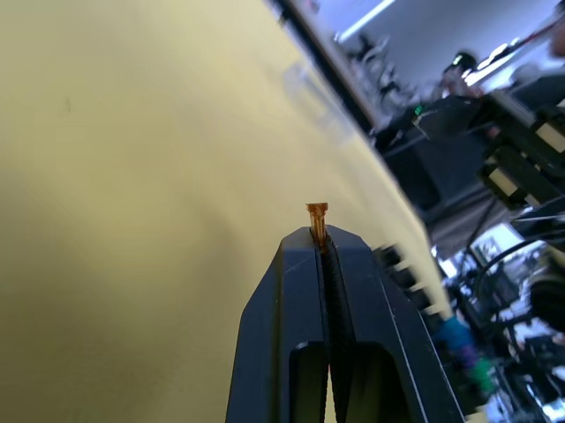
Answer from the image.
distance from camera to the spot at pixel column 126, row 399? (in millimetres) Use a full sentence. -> The distance from the camera to the spot at pixel column 126, row 399 is 72 millimeters.
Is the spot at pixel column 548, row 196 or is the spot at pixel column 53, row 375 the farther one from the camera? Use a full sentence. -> For the spot at pixel column 548, row 196 versus the spot at pixel column 53, row 375, the deeper object is the spot at pixel column 548, row 196.
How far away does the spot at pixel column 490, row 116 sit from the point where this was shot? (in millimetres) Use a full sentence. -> The estimated depth of the spot at pixel column 490, row 116 from the camera is 201 millimeters.
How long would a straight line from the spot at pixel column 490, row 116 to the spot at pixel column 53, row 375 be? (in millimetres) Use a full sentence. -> Measured in 3D, the distance from the spot at pixel column 490, row 116 to the spot at pixel column 53, row 375 is 232 millimeters.
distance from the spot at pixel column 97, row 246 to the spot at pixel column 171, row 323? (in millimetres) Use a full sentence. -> The real-world distance between the spot at pixel column 97, row 246 and the spot at pixel column 171, row 323 is approximately 27 millimeters.
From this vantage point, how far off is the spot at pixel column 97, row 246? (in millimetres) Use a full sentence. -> The spot at pixel column 97, row 246 sits 87 millimeters from the camera.
